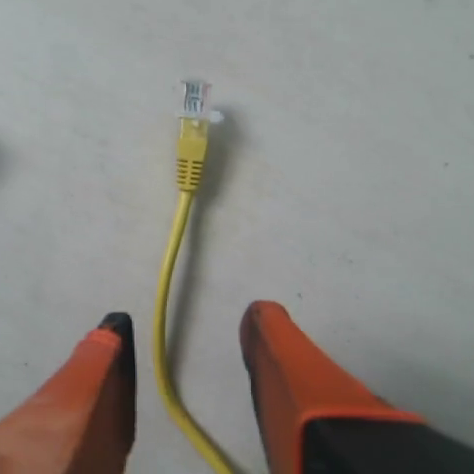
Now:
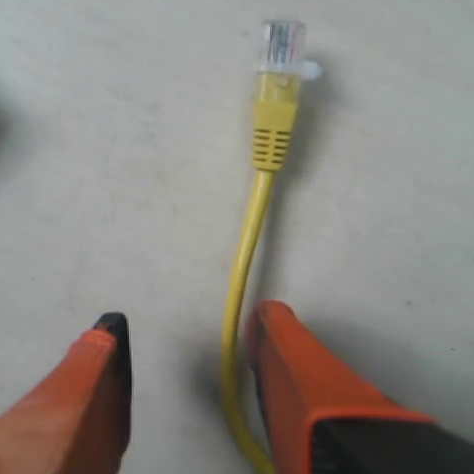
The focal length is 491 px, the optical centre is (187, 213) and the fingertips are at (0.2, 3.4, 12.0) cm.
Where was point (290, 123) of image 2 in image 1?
[202, 155]
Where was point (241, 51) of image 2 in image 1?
[167, 102]
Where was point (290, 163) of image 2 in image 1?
[205, 186]
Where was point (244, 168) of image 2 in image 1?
[171, 190]
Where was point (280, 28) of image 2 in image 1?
[192, 86]
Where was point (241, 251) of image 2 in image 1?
[167, 254]
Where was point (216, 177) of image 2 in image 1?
[150, 197]
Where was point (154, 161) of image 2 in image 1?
[104, 185]
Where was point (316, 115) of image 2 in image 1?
[227, 152]
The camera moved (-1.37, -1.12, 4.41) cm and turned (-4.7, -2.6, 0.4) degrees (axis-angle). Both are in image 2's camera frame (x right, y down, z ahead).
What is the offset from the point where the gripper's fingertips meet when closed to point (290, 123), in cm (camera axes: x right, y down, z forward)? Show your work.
In image 1: (202, 155)
Lens distortion: small
With the camera's turn undone = (202, 155) rotated by (4.7, 2.6, -0.4) degrees = (224, 113)
Disparity in x = 224 - 290 = -66 px
Pixels from centre = 224 - 187 = 37 px
Depth = (focal length * move right - pixels from centre * move ahead) / disparity = (491 * (-1.37) - 37 * 4.41) / (-66) = (-672.67 - 163.17) / (-66) = -835.84 / (-66) = 12.7 cm
Right of the camera = (x - centre x) * depth / focal length = (290 - 187) * 12.7 / 491 = 2.7 cm
Down from the camera = (y - centre y) * depth / focal length = (123 - 213) * 12.7 / 491 = -2.3 cm
Offset = (right, down, depth) - fingertips = (2.7, -2.3, 12.7) - (0.2, 3.4, 12.0) = (2.5, -5.7, 0.7) cm
If I closed now, would that point be between the fingertips? no
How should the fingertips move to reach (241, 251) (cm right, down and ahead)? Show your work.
In image 1: (167, 254)
Lens distortion: small
With the camera's turn undone = (167, 254) rotated by (4.7, 2.6, -0.4) degrees = (189, 214)
Disparity in x = 189 - 241 = -52 px
Pixels from centre = 189 - 187 = 2 px
Depth = (focal length * move right - pixels from centre * move ahead) / disparity = (491 * (-1.37) - 2 * 4.41) / (-52) = (-672.67 - 8.82) / (-52) = -681.49 / (-52) = 13.1 cm
Right of the camera = (x - centre x) * depth / focal length = (241 - 187) * 13.1 / 491 = 1.4 cm
Down from the camera = (y - centre y) * depth / focal length = (251 - 213) * 13.1 / 491 = 1.0 cm
Offset = (right, down, depth) - fingertips = (1.4, 1.0, 13.1) - (0.2, 3.4, 12.0) = (1.2, -2.4, 1.1) cm
If I closed now, would that point be between the fingertips? no
